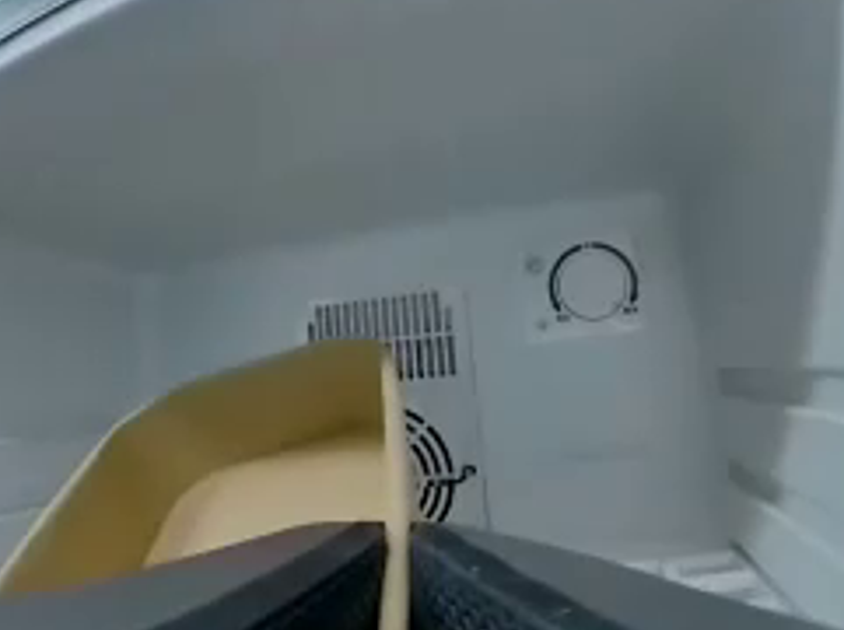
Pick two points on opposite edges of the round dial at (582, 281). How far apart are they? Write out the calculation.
Real size: about 4.7 cm
Opposite edges: (548, 281), (639, 281)
Apparent size = 639 - 548 = 91 px
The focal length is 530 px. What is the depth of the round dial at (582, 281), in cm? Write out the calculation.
Depth = focal length * real size / apparent size = 530 * 4.7 / 91 = 27.4 cm
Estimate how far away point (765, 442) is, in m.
0.163
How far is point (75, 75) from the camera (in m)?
0.134
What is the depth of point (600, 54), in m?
0.143
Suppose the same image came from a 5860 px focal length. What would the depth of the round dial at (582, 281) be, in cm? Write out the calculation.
Depth = focal length * real size / apparent size = 5860 * 4.7 / 91 = 302.7 cm
